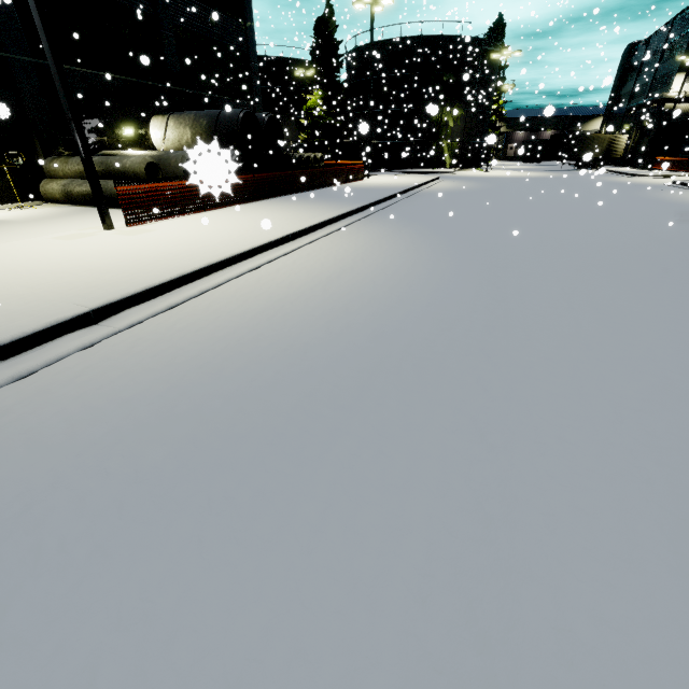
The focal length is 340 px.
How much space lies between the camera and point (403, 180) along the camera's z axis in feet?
79.3

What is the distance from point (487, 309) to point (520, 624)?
3.92 m

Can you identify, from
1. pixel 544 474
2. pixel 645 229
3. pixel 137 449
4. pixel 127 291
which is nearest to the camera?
pixel 544 474

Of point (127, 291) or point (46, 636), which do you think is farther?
point (127, 291)

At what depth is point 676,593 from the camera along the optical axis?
5.74ft

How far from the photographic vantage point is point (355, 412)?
297 cm

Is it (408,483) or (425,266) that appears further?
(425,266)

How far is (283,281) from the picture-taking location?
237 inches

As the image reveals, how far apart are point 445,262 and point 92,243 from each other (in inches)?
298

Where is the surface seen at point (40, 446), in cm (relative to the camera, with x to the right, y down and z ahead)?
(-235, 79, 266)

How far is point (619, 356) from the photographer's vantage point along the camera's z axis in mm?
3787

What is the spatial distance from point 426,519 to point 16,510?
2578 millimetres

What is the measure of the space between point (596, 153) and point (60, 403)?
2179 inches

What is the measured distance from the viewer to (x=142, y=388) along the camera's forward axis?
3312 millimetres

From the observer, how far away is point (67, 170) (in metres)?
14.0

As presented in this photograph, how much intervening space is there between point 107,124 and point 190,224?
41.6 feet

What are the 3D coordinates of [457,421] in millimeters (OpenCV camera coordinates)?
(940, 643, 2877)

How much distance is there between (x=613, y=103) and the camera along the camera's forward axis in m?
54.6

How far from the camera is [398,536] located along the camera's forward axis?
2.01 metres

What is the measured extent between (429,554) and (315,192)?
57.9 ft

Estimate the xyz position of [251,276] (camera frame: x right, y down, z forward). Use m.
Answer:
(-1.71, -1.25, 6.31)

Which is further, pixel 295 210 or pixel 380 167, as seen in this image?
pixel 380 167

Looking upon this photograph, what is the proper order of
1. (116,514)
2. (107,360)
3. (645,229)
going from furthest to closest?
(645,229)
(107,360)
(116,514)
